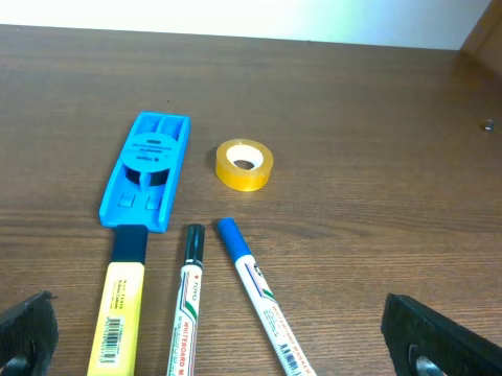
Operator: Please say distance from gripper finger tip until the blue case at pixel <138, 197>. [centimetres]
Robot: 20.7cm
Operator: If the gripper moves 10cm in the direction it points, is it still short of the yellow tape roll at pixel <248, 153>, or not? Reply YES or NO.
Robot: YES
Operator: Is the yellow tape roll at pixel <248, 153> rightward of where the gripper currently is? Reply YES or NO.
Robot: YES
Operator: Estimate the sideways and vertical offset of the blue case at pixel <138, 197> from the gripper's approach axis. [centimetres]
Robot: left 7.3cm, down 5.7cm
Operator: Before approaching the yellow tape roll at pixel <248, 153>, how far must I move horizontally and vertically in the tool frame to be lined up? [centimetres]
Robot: right 2.3cm, down 3.8cm
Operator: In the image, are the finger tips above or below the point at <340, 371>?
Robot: above
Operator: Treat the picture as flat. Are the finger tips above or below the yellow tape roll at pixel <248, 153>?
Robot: below
